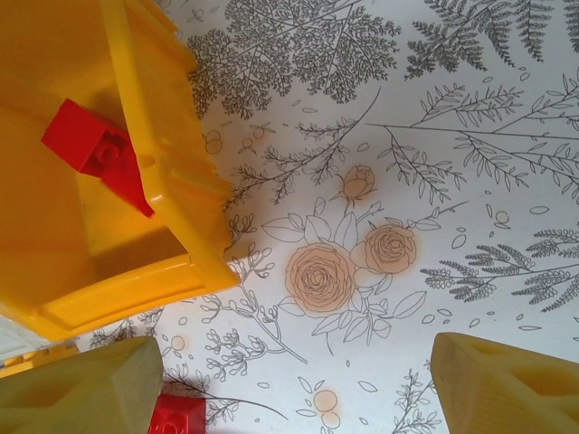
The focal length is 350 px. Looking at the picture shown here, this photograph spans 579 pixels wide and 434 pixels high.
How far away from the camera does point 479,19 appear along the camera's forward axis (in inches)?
7.31

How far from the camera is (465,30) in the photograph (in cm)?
18.7

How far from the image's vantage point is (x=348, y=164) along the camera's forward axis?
0.197 meters

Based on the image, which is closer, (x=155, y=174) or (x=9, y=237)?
(x=155, y=174)

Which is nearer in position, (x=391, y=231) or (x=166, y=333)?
(x=391, y=231)

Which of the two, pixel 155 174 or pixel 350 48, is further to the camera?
pixel 350 48

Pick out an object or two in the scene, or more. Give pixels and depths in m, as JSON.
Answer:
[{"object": "red lego", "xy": [176, 416], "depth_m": 0.190}, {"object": "orange bin", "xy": [145, 181], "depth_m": 0.140}]

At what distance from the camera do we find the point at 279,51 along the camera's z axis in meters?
0.216

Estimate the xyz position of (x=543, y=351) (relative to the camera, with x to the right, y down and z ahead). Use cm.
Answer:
(11.8, 6.3, 16.4)

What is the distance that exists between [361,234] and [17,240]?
18.7cm

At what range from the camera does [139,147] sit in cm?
14.2

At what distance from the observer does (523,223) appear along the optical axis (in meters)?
0.171

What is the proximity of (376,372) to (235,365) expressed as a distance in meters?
0.080

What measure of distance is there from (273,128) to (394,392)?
0.523ft

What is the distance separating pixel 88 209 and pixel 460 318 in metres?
0.237

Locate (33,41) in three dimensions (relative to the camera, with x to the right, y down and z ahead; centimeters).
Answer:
(-14.9, -10.1, 20.1)

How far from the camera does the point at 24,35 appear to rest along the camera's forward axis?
0.196 meters

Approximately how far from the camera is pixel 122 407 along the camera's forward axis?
0.074m
